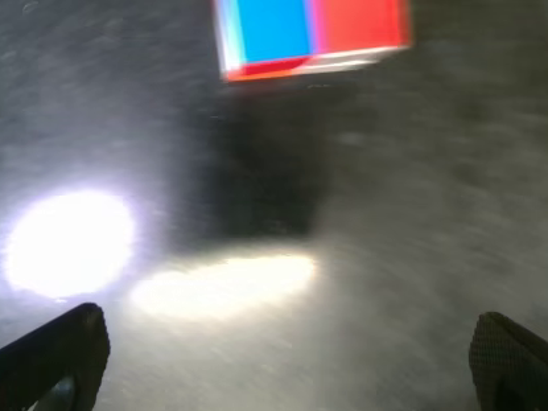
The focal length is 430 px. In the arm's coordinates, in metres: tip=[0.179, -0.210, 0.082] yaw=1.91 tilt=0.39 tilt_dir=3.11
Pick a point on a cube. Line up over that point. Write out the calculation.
Cube: pixel (309, 8)
Where the gripper would land: (265, 234)
Error right in the picture ≈ 0.008 m
Error up in the picture ≈ 0.076 m
Picture right, in the arm's axes = (cos(yaw), sin(yaw)) = (cos(1.91), sin(1.91)) = (-0.333, 0.943)
Picture up, in the arm's axes = (-sin(yaw), cos(yaw)) = (-0.943, -0.333)
Move = error right · picture right + error up · picture up = 0.008 · (-0.333, 0.943) + 0.076 · (-0.943, -0.333) = (-0.074, -0.018) m
Target = tip + move = (0.179, -0.210) + (-0.074, -0.018) = (0.105, -0.228) m
Distance to move = √((-0.074)² + (-0.018)²) = 0.076 m
Already lined up (within 0.02 m)? 0.076 ≥ 0.02, so no
